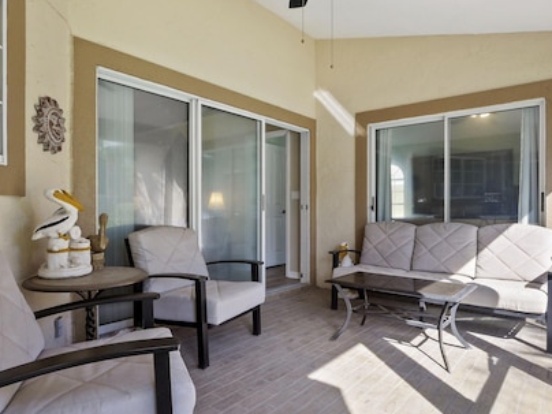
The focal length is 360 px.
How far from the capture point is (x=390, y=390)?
2178 millimetres

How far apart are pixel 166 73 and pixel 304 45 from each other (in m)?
2.39

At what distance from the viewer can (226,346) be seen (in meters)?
2.93

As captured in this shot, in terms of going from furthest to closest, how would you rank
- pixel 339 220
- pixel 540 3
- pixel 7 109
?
pixel 339 220 > pixel 540 3 > pixel 7 109

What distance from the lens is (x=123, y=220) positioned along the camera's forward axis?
3.20 m

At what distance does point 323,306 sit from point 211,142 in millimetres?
2216

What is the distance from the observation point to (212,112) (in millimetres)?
3955

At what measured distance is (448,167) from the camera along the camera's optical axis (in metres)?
4.10

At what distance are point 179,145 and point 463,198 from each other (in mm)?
3159

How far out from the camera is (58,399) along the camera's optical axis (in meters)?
1.32

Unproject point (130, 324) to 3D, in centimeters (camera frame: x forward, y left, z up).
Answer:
(316, 123, -101)

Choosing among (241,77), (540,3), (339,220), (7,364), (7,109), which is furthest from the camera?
(339,220)

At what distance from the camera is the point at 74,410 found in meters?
1.27

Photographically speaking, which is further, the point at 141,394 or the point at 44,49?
the point at 44,49

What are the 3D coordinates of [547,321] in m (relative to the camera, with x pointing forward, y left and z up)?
(2.66, -2.13, -0.90)

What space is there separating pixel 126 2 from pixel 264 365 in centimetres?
310

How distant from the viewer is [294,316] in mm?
3738

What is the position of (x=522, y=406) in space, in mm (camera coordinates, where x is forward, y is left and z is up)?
(1940, -1412, -1140)

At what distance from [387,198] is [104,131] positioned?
3302mm

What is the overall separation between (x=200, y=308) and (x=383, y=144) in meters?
3.30

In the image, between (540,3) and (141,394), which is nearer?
(141,394)

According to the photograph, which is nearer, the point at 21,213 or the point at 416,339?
the point at 21,213

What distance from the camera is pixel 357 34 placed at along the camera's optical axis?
4.59 meters
